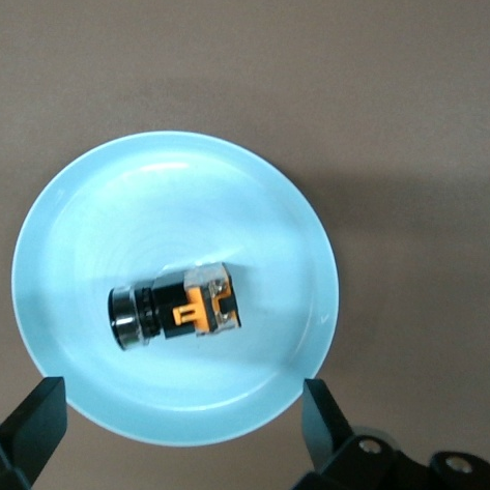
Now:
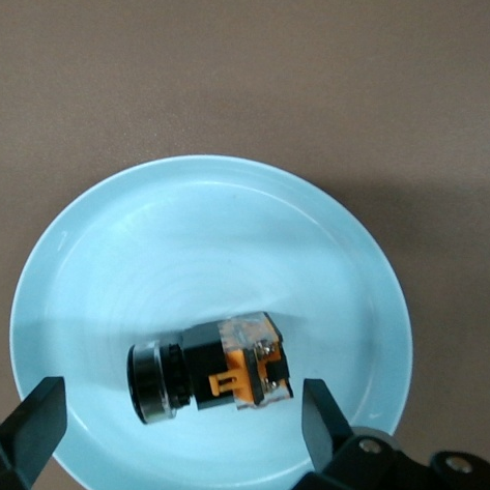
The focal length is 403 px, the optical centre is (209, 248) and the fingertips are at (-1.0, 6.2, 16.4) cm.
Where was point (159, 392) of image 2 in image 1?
[134, 324]
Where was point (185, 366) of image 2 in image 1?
[154, 302]
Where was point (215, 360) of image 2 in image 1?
[178, 296]
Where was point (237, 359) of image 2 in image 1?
[196, 296]
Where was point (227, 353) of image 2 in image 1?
[187, 291]
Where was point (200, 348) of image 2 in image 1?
[166, 288]
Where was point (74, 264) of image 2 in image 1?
[64, 224]
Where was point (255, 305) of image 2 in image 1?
[215, 257]
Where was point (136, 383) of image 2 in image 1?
[115, 317]
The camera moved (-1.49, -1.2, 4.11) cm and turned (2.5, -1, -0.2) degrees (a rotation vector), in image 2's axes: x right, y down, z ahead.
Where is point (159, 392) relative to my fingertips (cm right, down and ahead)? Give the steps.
Same point in image 1: (134, 324)
Lens distortion: small
With the camera's turn undone = (134, 324) rotated by (-2.5, 1, 0.2) degrees = (140, 342)
Shift in y = 342 - 392 = -50 px
Pixels from centre = 342 - 248 = 94 px
Depth = (focal length × move down - pixels from centre × move ahead) / shift = (403 × (-1.2) - 94 × 4.11) / (-50) = (-483.6 - 386.34) / (-50) = -869.94 / (-50) = 17.4 cm
Right of the camera = (x - centre x) × depth / focal length = (159 - 209) × 17.4 / 403 = -2.2 cm
Down from the camera = (y - centre y) × depth / focal length = (392 - 248) × 17.4 / 403 = 6.2 cm
Offset = (right, down, depth) - fingertips = (-2.2, 6.2, 17.4) - (-1.0, 6.2, 16.4) = (-1.2, 0.0, 1.0) cm
Is that point where the fingertips would close? maybe
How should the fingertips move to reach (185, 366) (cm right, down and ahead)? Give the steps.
Same point in image 1: (154, 302)
Lens distortion: small
With the camera's turn undone = (154, 302) rotated by (-2.5, 1, 0.2) degrees = (161, 320)
Shift in y = 320 - 366 = -46 px
Pixels from centre = 320 - 248 = 72 px
Depth = (focal length × move down - pixels from centre × move ahead) / shift = (403 × (-1.2) - 72 × 4.11) / (-46) = (-483.6 - 295.92) / (-46) = -779.52 / (-46) = 16.9 cm
Right of the camera = (x - centre x) × depth / focal length = (185 - 209) × 16.9 / 403 = -1.0 cm
Down from the camera = (y - centre y) × depth / focal length = (366 - 248) × 16.9 / 403 = 4.9 cm
Offset = (right, down, depth) - fingertips = (-1.0, 4.9, 16.9) - (-1.0, 6.2, 16.4) = (0.0, -1.3, 0.5) cm
Is that point where the fingertips would close? maybe
